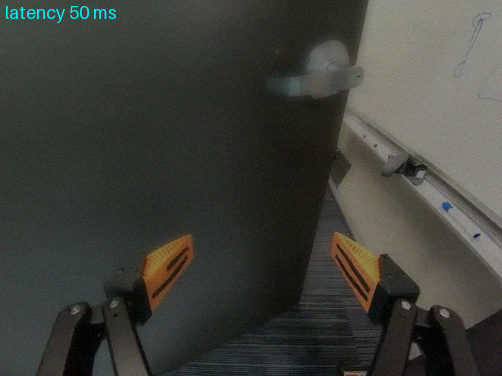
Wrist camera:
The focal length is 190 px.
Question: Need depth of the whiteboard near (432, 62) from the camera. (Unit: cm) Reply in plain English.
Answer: The distance from the camera to the whiteboard near (432, 62) comes out to 59.9 centimeters.

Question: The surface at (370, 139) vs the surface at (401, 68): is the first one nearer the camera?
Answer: Nope

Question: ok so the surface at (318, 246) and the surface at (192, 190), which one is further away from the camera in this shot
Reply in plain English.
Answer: Comparing the surface at (318, 246) with the surface at (192, 190), the object at greater depth is the surface at (318, 246).

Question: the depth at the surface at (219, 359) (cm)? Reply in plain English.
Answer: The distance from the camera to the surface at (219, 359) is 81.4 centimeters.

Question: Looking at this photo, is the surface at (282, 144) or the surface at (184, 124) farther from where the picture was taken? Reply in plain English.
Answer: Measured from the camera, the farther of the surface at (282, 144) and the surface at (184, 124) is the surface at (282, 144).

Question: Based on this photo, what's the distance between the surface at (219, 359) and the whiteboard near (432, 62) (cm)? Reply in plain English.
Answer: The 3D distance between the surface at (219, 359) and the whiteboard near (432, 62) comes to 138.9 centimeters.

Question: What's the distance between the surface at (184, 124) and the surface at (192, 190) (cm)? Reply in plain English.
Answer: The estimated distance from the surface at (192, 190) to the surface at (184, 124) is 11.7 centimeters.

